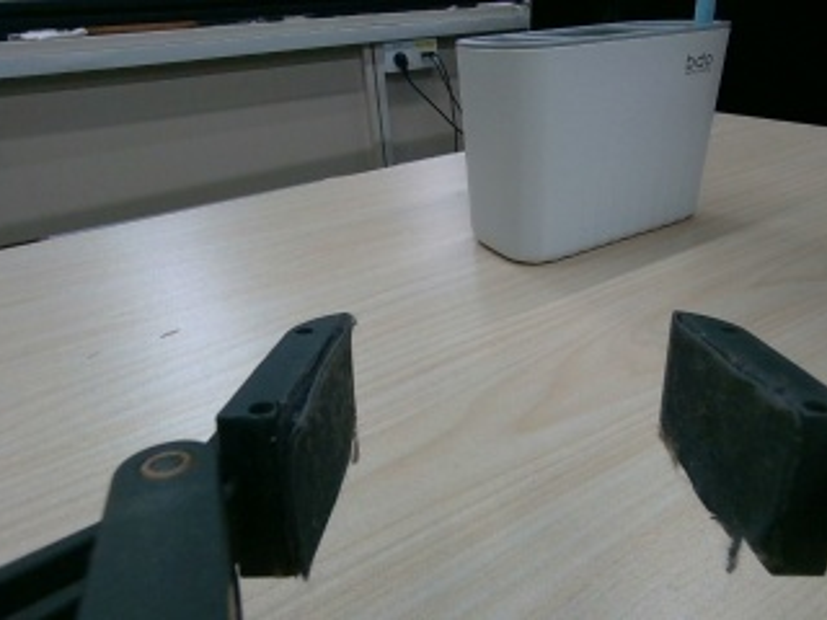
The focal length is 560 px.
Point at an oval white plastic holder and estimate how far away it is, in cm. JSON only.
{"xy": [590, 138], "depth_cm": 28.1}
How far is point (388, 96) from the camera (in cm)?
157.2
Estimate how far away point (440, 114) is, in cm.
167.1
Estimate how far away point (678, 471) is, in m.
0.173
